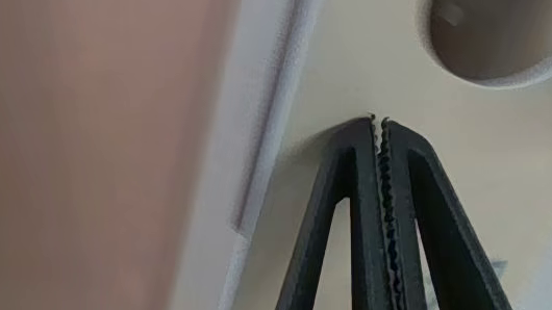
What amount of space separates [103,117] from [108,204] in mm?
57

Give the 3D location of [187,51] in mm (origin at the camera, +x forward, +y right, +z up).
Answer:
(356, -46, 54)

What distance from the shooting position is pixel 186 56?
1.172 ft

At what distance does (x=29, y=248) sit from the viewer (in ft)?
1.66

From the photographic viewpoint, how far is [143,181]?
40.3 centimetres

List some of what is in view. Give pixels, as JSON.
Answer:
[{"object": "sign", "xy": [371, 9]}]

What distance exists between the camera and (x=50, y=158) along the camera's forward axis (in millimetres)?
460

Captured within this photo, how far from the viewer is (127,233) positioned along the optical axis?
0.42m

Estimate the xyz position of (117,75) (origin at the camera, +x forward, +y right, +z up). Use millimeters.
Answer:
(398, -92, 46)

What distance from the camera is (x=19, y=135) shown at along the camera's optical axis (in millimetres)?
478

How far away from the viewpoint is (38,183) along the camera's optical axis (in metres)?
0.48

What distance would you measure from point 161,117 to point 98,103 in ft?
0.18

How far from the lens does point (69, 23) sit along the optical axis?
41.6 centimetres
